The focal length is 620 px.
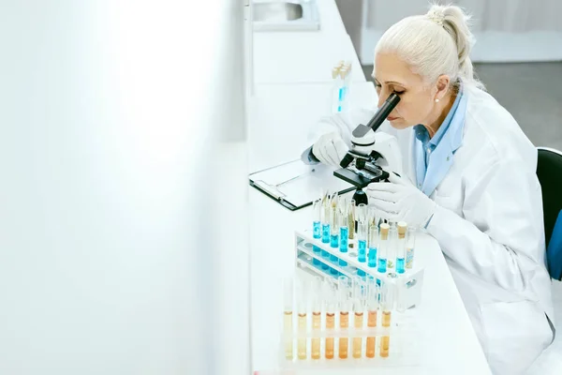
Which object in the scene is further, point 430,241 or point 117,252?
point 430,241

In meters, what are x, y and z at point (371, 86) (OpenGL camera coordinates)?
(0.45, 0.50, -3.11)

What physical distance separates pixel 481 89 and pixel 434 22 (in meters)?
0.30

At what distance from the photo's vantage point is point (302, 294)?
145 cm

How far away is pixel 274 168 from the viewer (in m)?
2.38

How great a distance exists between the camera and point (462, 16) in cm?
207

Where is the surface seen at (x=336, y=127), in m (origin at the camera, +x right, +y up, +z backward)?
(0.22, 0.24, -2.47)

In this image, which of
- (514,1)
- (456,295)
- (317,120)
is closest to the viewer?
(456,295)

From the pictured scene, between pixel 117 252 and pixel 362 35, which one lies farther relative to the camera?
pixel 362 35

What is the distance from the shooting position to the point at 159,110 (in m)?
0.33

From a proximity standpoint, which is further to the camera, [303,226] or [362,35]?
[362,35]

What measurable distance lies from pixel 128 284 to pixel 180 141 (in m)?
0.22

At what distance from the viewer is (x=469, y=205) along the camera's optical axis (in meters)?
1.97

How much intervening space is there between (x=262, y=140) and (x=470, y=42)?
3.09 ft

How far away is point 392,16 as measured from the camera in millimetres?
5863

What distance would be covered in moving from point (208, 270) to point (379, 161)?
1.50m

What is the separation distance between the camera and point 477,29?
19.7ft

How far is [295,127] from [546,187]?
3.53ft

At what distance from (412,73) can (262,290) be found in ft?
2.81

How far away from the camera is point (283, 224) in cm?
204

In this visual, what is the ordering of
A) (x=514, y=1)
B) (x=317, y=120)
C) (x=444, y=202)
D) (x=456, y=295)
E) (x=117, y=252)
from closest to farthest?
(x=117, y=252)
(x=456, y=295)
(x=444, y=202)
(x=317, y=120)
(x=514, y=1)

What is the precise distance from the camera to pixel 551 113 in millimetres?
5148

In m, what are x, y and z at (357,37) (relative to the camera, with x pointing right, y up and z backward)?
(0.72, 1.42, -5.88)
